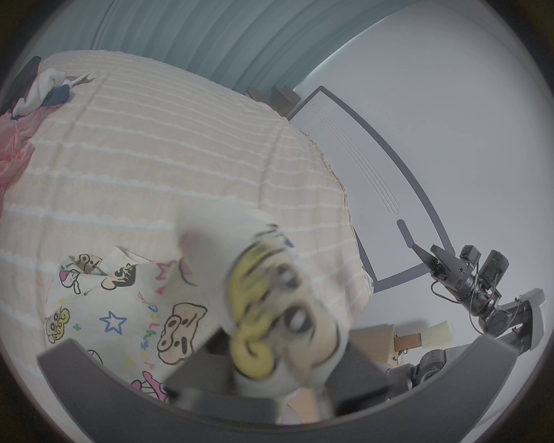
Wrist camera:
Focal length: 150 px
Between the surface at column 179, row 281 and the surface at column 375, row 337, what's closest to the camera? the surface at column 179, row 281
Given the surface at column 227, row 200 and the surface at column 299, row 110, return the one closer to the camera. the surface at column 227, row 200
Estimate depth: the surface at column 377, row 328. 65.0 cm
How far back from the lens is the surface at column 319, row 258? 43.2 cm
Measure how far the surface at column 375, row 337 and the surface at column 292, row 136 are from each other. 117.4 cm
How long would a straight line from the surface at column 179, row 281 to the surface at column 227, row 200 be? 20.6 cm
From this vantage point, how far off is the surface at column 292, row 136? 68.0 cm
